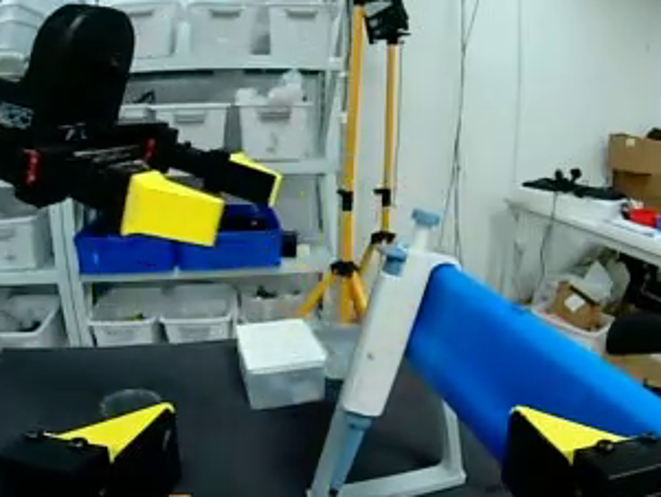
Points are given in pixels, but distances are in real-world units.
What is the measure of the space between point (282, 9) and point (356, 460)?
1.685m

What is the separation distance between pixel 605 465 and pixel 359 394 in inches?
10.04

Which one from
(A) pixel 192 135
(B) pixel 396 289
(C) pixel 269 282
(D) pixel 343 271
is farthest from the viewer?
(C) pixel 269 282

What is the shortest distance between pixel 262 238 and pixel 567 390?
5.483 feet

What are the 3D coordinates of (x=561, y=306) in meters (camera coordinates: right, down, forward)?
(1.152, 0.291, 2.106)

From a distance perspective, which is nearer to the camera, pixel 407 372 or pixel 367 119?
pixel 407 372

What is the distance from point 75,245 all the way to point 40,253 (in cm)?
28.9

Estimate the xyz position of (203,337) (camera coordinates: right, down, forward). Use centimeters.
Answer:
(-53.9, 37.4, 188.4)

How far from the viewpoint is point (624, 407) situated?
140 millimetres

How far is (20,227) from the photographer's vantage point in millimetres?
1610

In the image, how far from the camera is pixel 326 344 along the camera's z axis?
2.331 feet

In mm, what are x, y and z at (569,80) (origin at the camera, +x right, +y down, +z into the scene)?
(1595, -1132, 2665)

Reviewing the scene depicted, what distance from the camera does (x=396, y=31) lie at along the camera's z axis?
182.2 centimetres

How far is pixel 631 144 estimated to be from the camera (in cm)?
257.3

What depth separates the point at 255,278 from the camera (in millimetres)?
2261

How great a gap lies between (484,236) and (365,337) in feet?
8.647

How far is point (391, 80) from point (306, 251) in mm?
853

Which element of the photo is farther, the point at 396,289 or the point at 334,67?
the point at 334,67

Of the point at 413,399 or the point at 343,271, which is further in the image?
the point at 343,271

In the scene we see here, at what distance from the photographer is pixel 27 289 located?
1.933 m

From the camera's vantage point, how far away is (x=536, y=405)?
0.603 ft

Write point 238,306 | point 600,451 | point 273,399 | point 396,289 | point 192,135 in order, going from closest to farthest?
point 600,451 < point 396,289 < point 273,399 < point 192,135 < point 238,306

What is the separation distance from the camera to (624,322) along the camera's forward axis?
120.3 centimetres
